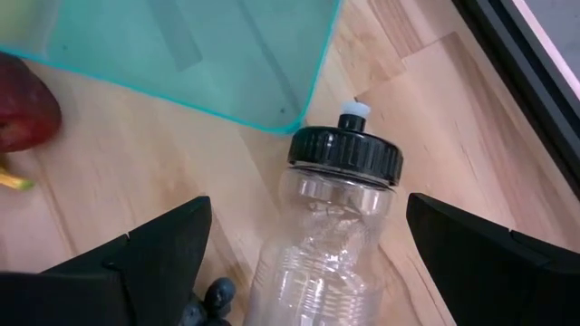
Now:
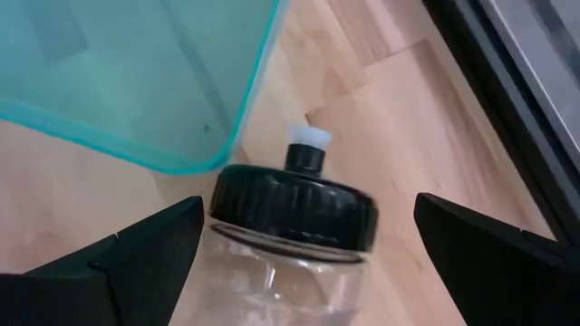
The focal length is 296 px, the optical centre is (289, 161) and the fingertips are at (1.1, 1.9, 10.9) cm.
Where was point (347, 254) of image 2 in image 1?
[379, 181]
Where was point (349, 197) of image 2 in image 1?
[380, 143]
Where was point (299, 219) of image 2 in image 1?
[347, 156]
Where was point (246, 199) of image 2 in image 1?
[313, 146]
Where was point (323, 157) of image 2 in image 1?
[364, 122]
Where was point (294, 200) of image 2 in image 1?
[344, 144]
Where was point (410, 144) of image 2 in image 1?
[439, 117]
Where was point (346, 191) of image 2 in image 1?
[378, 140]
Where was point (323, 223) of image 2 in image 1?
[363, 158]
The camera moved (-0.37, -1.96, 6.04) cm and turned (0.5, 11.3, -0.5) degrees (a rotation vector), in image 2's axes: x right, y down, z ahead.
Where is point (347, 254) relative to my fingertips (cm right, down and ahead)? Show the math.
Match in image 1: (379, 181)
Lens distortion: small
Corrected for the turn = (379, 181) rotated by (-0.5, -11.3, 0.5) degrees = (318, 183)
Disparity in y = 183 - 254 = -71 px
Pixels from centre = 183 - 161 = 22 px
Depth = (focal length × move down - pixels from centre × move ahead) / disparity = (296 × (-1.96) - 22 × 6.04) / (-71) = (-580.16 - 132.88) / (-71) = -713.04 / (-71) = 10.0 cm
Right of the camera = (x - centre x) × depth / focal length = (347 - 289) × 10.0 / 296 = 2.0 cm
Down from the camera = (y - centre y) × depth / focal length = (254 - 161) × 10.0 / 296 = 3.1 cm
From the fingertips = (right, down, depth) - fingertips = (2.0, 3.1, 10.0) - (1.1, 1.9, 10.9) = (0.9, 1.2, -0.9) cm
Would the fingertips close on that exact spot? yes
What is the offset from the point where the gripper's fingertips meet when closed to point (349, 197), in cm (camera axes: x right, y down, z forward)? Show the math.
Match in image 1: (380, 143)
Lens distortion: small
Corrected for the turn = (380, 143) rotated by (-0.5, -11.3, 0.5) degrees = (319, 147)
Disparity in y = 147 - 197 = -50 px
Pixels from centre = 147 - 161 = -14 px
Depth = (focal length × move down - pixels from centre × move ahead) / disparity = (296 × (-1.96) - (-14) × 6.04) / (-50) = (-580.16 - (-84.56)) / (-50) = -495.6 / (-50) = 9.9 cm
Right of the camera = (x - centre x) × depth / focal length = (349 - 289) × 9.9 / 296 = 2.0 cm
Down from the camera = (y - centre y) × depth / focal length = (197 - 161) × 9.9 / 296 = 1.2 cm
From the fingertips = (right, down, depth) - fingertips = (2.0, 1.2, 9.9) - (1.1, 1.9, 10.9) = (0.9, -0.7, -1.0) cm
Would the fingertips close on that exact spot? yes
